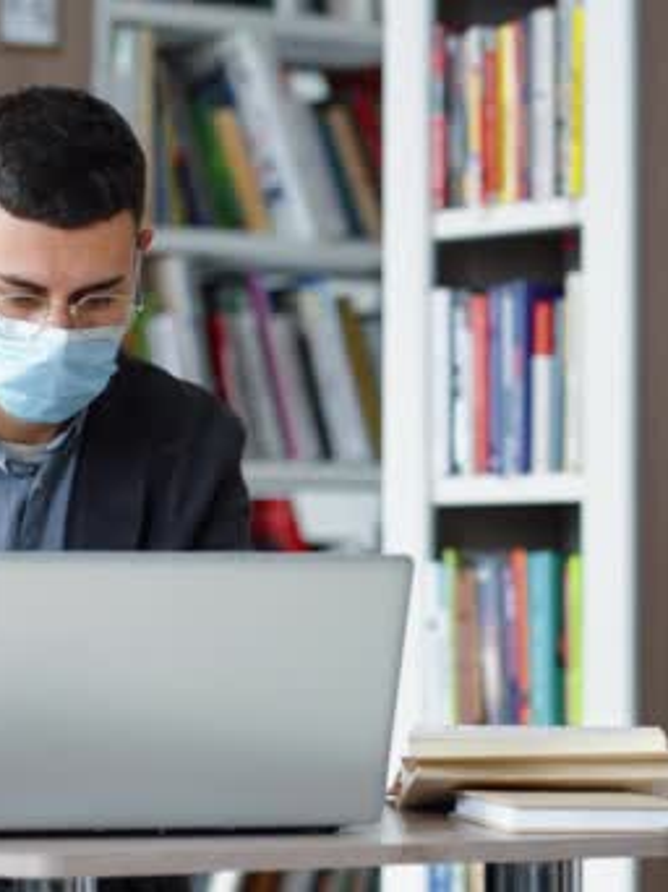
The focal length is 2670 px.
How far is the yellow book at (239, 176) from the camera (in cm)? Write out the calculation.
Endpoints: (220, 106), (260, 232)
Real size ≈ 24.3 cm
Size in the image = √((260 − 220)² + (232 − 106)²) = 132 px
Depth = focal length × real size ÷ size in the image = 2670 × 24.3 ÷ 132 = 491.5 cm
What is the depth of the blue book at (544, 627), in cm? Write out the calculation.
Endpoints: (542, 550), (545, 724)
Real size ≈ 23.7 cm
Size in the image = √((545 − 542)² + (724 − 550)²) = 174 px
Depth = focal length × real size ÷ size in the image = 2670 × 23.7 ÷ 174 = 363.7 cm
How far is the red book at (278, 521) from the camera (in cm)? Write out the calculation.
Endpoints: (255, 545), (311, 545)
Real size ≈ 10.0 cm
Size in the image = 311 − 255 = 56 px
Depth = focal length × real size ÷ size in the image = 2670 × 10.0 ÷ 56 = 476.8 cm
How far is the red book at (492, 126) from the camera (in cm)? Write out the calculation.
Endpoints: (490, 38), (492, 201)
Real size ≈ 22.8 cm
Size in the image = √((492 − 490)² + (201 − 38)²) = 163 px
Depth = focal length × real size ÷ size in the image = 2670 × 22.8 ÷ 163 = 373.5 cm
